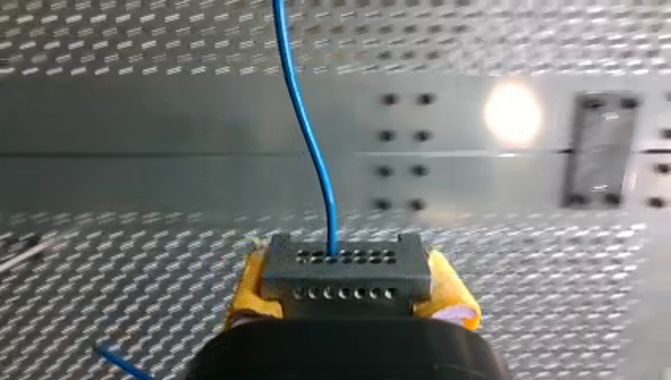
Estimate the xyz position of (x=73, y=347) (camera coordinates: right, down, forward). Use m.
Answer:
(-0.249, 0.136, 0.451)

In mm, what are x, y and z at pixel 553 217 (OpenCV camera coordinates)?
(191, 13, 423)

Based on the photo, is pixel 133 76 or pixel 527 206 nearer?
pixel 133 76

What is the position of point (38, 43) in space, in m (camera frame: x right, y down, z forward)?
(-0.244, -0.130, 0.389)

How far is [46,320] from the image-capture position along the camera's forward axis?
0.445m

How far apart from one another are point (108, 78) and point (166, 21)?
6.8 centimetres

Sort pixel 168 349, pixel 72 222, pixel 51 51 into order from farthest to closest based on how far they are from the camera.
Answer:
pixel 168 349 > pixel 72 222 > pixel 51 51

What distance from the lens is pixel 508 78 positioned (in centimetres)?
39.5

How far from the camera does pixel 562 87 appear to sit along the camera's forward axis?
397 millimetres

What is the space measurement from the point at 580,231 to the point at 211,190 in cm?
32.9

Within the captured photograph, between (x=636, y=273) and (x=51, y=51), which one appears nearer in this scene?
(x=51, y=51)

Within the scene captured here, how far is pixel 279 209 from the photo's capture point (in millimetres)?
422

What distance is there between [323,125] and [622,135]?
0.251 metres

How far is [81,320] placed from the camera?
445mm

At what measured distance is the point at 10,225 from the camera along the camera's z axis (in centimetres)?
42.5

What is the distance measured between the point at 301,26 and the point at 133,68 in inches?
5.62

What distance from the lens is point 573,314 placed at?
44.5 cm

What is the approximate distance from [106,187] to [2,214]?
3.88 inches

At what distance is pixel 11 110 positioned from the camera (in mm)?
402

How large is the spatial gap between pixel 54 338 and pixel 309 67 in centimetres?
34.5

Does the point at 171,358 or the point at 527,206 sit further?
the point at 171,358

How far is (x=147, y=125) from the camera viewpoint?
15.94 inches

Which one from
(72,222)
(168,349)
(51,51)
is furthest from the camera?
(168,349)
